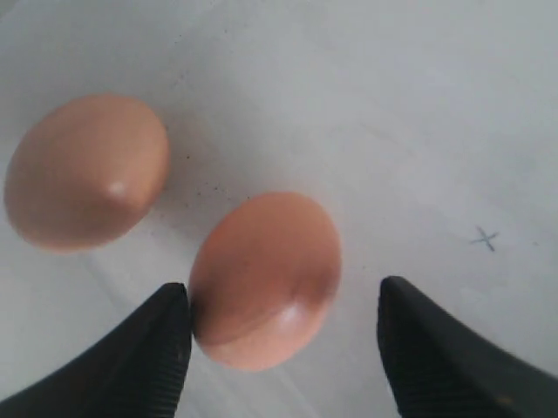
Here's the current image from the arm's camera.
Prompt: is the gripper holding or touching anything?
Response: maybe touching an orange egg-shaped object, but not clearly gripping it

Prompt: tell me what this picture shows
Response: a close-up from a gripper's camera of two smooth orange-brown egg-like objects on a pale surface marked with a small x, with the dark fingertips reaching in from the bottom.

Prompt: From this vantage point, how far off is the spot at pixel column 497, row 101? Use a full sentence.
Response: Looking through the camera, the spot at pixel column 497, row 101 is about 5.8 in away.

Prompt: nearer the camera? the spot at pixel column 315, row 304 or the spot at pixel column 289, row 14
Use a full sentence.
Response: From the camera's viewpoint, the closer of the spot at pixel column 315, row 304 and the spot at pixel column 289, row 14 is the spot at pixel column 315, row 304.

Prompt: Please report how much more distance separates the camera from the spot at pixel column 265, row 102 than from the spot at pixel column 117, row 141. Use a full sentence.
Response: How much farther the spot at pixel column 265, row 102 is than the spot at pixel column 117, row 141 from the camera: 1.0 in.

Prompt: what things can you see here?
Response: two brownish-orange egg-shaped objects, two dark gripper fingertips and a pale surface with a small dark x mark on it.

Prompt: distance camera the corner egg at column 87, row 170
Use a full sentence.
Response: The camera sees the corner egg at column 87, row 170 at a depth of 5.0 in.

